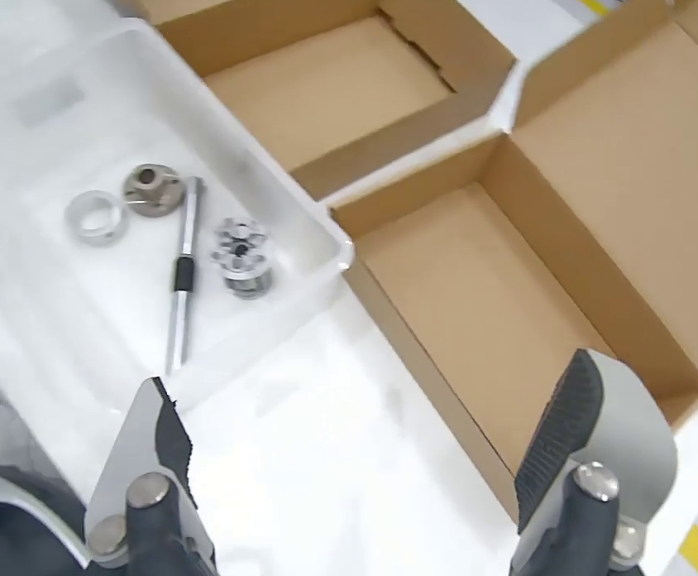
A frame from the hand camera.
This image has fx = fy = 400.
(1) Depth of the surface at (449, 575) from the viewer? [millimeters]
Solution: 287 millimeters or so.
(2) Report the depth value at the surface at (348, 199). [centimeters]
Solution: It's about 35.2 centimeters away.
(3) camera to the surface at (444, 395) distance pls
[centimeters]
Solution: It's about 30.5 centimeters away.
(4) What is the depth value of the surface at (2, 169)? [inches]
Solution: About 16.0 inches from the camera.
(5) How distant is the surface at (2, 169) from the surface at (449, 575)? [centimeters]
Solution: Around 55.4 centimeters.
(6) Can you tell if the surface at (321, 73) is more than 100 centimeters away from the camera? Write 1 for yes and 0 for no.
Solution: 0
